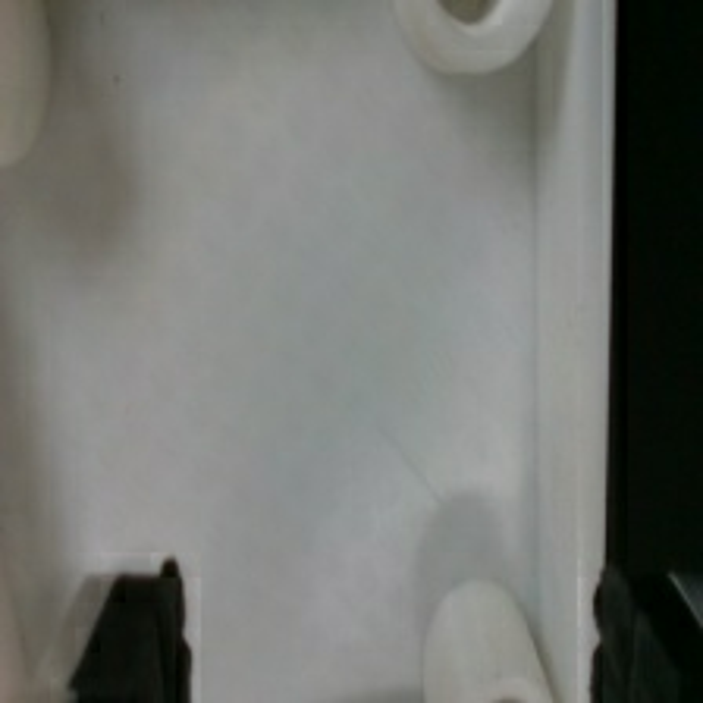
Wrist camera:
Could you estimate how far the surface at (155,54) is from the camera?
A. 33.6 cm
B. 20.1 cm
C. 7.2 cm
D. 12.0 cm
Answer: D
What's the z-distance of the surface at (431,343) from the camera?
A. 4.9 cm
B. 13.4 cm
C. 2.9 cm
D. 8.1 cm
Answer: B
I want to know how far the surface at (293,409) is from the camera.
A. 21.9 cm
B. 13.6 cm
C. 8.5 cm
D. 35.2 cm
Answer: B
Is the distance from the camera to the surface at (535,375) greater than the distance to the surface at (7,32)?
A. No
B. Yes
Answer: B
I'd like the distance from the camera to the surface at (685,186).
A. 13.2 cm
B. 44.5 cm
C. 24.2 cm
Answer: A
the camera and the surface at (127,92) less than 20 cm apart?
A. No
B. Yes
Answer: B
